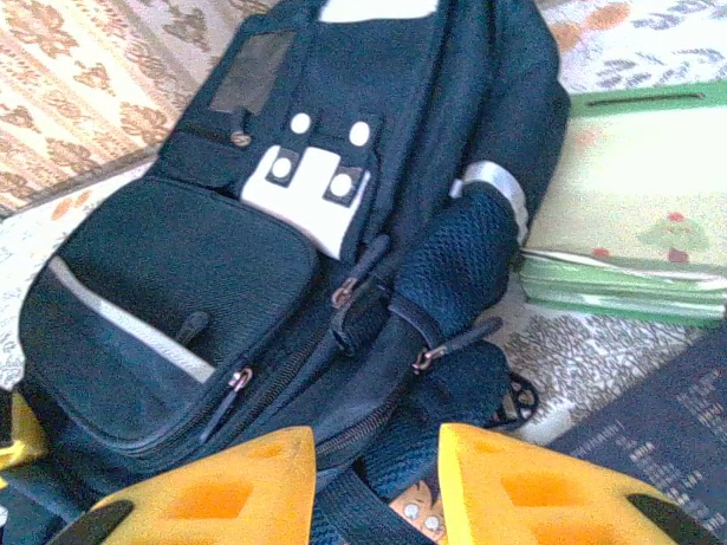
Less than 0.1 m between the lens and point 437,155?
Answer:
No.
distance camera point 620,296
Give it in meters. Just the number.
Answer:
0.229
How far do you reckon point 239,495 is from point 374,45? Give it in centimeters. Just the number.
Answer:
27.6
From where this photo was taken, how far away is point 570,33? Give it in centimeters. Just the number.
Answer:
35.1
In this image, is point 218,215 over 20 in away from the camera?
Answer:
No.
